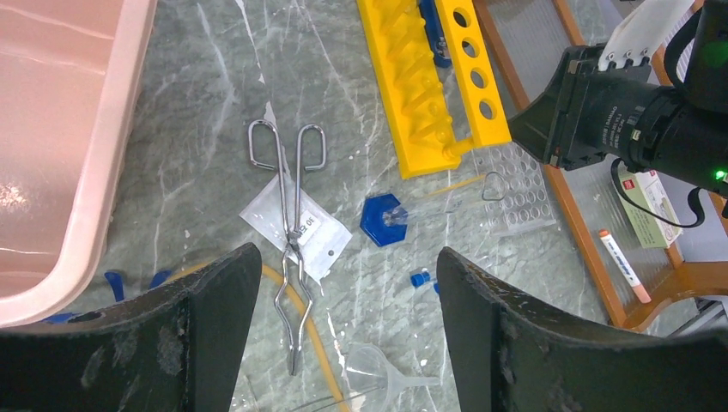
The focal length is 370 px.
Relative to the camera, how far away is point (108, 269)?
289 millimetres

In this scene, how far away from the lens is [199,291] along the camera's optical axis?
0.308ft

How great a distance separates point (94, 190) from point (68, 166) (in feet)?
0.544

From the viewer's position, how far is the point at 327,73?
394 millimetres

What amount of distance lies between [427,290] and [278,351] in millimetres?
167

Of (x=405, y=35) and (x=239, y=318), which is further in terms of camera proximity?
(x=405, y=35)

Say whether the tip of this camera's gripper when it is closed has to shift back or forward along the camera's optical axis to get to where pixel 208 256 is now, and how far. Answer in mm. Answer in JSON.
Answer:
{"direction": "forward", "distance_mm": 170}

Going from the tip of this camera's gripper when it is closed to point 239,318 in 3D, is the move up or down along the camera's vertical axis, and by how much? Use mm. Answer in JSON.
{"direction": "down", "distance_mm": 19}

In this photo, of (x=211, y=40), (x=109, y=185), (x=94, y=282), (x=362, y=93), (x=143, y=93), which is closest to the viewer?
(x=109, y=185)

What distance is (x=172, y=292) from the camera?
93mm

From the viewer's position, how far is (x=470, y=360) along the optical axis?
0.333ft

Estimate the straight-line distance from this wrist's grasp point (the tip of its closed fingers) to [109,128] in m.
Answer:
0.129

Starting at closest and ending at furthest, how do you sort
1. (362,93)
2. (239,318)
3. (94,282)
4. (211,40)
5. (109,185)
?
(239,318) < (109,185) < (94,282) < (211,40) < (362,93)

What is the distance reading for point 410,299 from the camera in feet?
1.282

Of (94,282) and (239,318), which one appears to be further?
(94,282)

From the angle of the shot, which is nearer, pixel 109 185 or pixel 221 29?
pixel 109 185

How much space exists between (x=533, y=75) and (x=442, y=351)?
0.396 m

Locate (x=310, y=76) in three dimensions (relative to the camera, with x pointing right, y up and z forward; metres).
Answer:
(-0.055, 0.137, 0.386)

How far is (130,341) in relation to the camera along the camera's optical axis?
0.215 feet

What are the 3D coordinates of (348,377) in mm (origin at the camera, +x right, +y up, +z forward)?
(-14, -160, 351)

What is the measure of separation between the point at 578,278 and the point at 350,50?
1.365ft

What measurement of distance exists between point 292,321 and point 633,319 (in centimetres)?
45.1

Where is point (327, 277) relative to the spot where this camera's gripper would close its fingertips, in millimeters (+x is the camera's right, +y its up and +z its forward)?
(-28, -50, 210)

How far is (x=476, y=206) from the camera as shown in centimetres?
44.6

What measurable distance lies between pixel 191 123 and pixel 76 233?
194 mm

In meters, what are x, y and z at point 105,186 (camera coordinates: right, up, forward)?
(-0.118, 0.010, 0.168)

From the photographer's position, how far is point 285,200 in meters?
0.354
